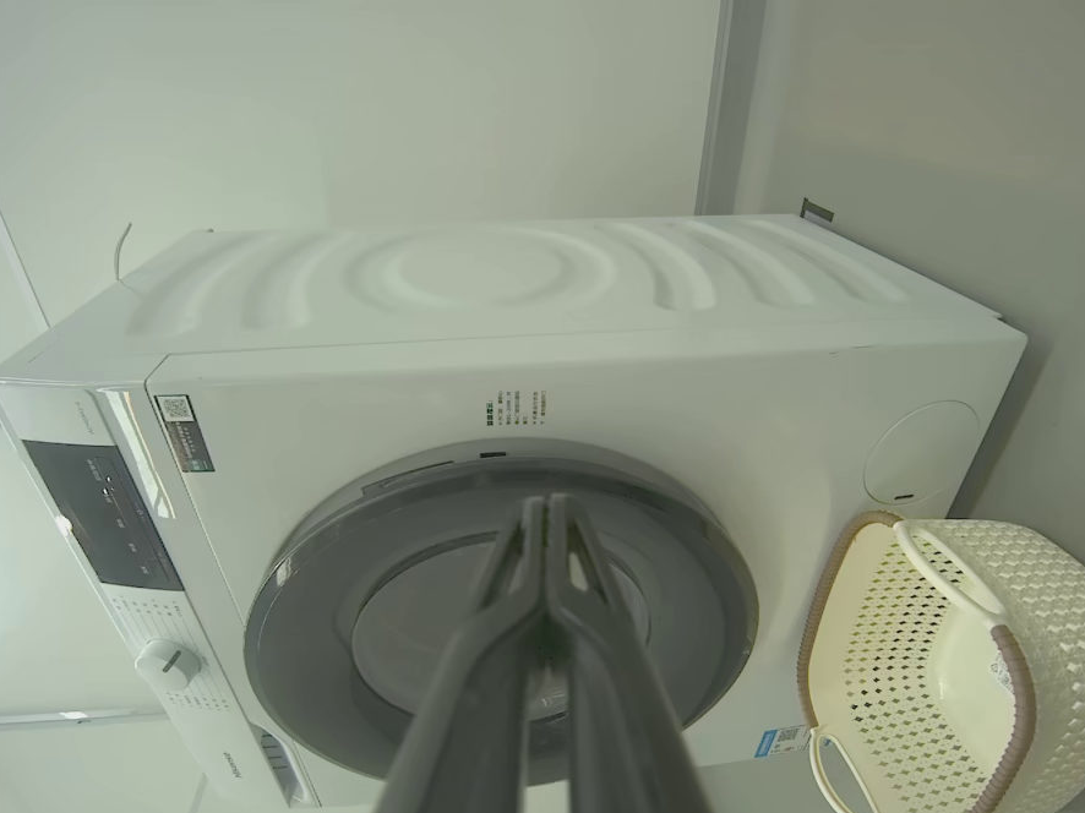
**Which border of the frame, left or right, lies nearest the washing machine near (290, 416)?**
Left.

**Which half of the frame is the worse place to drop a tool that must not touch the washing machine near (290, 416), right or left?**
Left.

